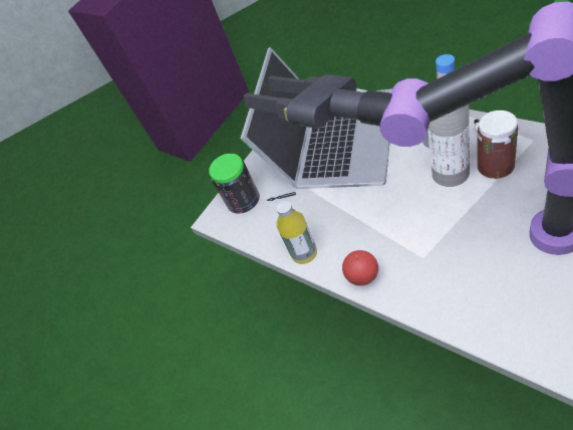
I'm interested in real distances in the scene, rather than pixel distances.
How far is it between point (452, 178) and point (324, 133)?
351mm

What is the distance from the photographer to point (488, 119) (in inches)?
41.87

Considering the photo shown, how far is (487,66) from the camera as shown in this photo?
72.2 centimetres

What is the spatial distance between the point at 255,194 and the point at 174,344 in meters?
1.15

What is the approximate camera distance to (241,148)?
2771 millimetres

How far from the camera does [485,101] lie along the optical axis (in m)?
2.50

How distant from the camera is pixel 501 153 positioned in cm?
106.9

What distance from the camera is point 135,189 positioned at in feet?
9.21

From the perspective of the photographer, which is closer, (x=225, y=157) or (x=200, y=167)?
(x=225, y=157)

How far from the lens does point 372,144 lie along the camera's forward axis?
1.27m

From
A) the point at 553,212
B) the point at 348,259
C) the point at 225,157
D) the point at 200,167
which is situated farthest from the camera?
the point at 200,167

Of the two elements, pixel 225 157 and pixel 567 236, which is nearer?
pixel 567 236

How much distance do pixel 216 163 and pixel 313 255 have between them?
31.2 centimetres

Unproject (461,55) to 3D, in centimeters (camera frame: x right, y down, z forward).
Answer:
(87.1, -79.7, 273.4)

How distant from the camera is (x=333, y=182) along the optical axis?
48.58 inches

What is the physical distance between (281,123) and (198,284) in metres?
1.22

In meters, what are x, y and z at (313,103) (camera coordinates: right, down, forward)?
(0.041, -0.173, 0.830)
